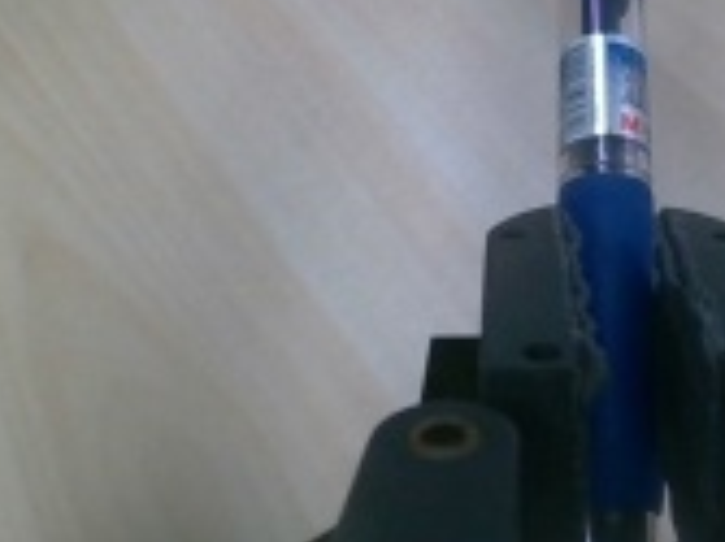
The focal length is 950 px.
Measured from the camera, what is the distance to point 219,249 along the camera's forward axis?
0.182 meters

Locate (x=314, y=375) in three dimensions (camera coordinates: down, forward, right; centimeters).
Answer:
(1.8, 16.5, -0.7)

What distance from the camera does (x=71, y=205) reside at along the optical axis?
0.195m

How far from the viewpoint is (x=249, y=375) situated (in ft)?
0.553

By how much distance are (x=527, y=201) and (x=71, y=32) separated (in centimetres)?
11.1

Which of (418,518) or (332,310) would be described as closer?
(418,518)

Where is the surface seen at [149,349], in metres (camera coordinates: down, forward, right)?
(0.014, 0.176, -0.036)

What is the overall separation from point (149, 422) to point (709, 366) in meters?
0.116

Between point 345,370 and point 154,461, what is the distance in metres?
0.035

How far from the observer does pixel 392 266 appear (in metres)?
0.171

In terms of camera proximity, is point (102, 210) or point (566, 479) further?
point (102, 210)

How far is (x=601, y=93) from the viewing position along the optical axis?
0.103 meters

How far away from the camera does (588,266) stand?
3.78 inches

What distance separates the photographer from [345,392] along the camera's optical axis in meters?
0.162

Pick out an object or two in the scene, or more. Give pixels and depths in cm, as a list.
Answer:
- blue pen (605, 41): 10.6 cm

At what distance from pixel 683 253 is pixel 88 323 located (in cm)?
12.2

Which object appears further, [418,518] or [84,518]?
[84,518]

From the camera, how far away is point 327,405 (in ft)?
0.533
